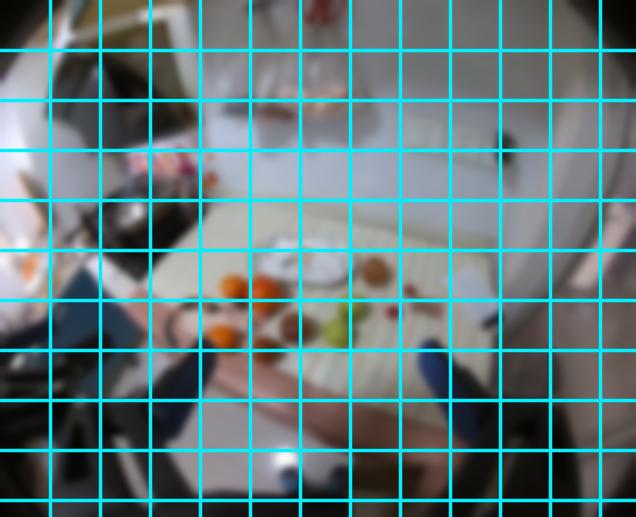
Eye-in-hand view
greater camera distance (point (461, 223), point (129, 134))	point (129, 134)
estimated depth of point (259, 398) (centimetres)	42
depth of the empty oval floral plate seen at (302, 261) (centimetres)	64
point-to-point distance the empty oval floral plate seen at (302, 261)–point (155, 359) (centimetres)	136
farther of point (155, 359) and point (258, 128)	point (155, 359)
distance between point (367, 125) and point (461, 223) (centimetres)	36
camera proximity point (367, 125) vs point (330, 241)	point (367, 125)
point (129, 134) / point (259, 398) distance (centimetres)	111
